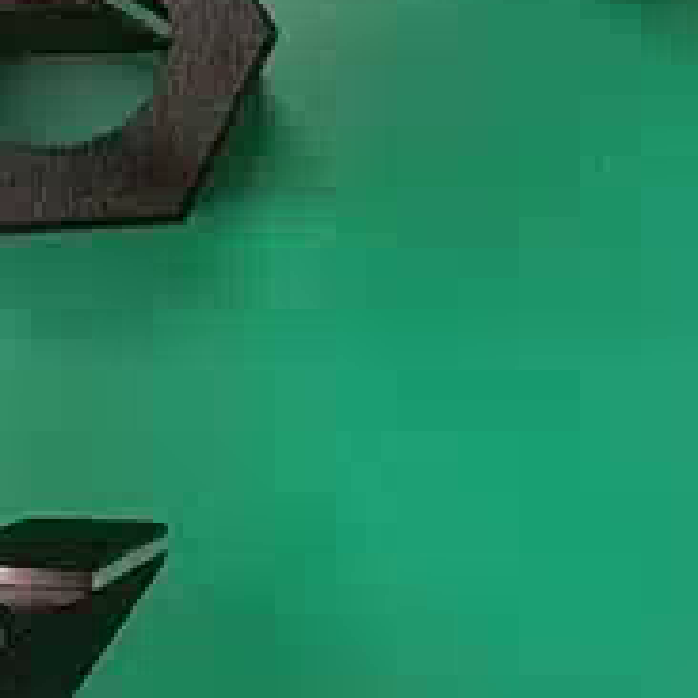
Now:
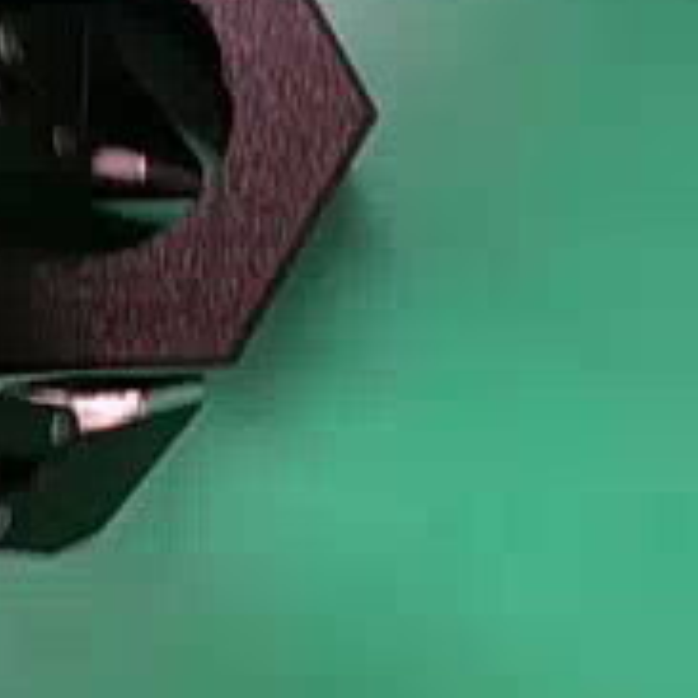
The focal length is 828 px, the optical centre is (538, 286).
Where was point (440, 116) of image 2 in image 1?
[344, 63]
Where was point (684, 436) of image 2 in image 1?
[558, 323]
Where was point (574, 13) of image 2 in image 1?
out of view
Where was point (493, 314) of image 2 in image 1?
[394, 224]
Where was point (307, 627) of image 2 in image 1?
[251, 477]
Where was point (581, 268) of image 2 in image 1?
[466, 187]
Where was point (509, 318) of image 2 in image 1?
[407, 227]
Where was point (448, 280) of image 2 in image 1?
[355, 197]
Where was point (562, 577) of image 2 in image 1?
[460, 438]
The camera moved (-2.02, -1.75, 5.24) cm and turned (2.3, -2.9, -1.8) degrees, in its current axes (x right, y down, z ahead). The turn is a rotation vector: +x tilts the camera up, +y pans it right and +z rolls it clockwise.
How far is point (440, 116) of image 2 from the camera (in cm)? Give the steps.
In image 1: (344, 63)
Lens distortion: small
With the camera's turn undone = (344, 63) rotated by (-2.3, 2.9, 1.8) degrees = (396, 95)
Parallax in x = 396 - 440 = -44 px
Pixels from centre = 396 - 538 = -142 px
Depth = (focal length * move right - pixels from centre * move ahead) / parallax = (828 * (-2.02) - (-142) * 5.24) / (-44) = (-1672.56 - (-744.08)) / (-44) = -928.48 / (-44) = 21.1 cm
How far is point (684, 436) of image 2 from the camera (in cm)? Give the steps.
In image 1: (558, 323)
Lens distortion: small
With the camera's turn undone = (558, 323) rotated by (-2.3, 2.9, 1.8) degrees = (598, 358)
Parallax in x = 598 - 684 = -86 px
Pixels from centre = 598 - 538 = 60 px
Depth = (focal length * move right - pixels from centre * move ahead) / parallax = (828 * (-2.02) - 60 * 5.24) / (-86) = (-1672.56 - 314.4) / (-86) = -1986.96 / (-86) = 23.1 cm
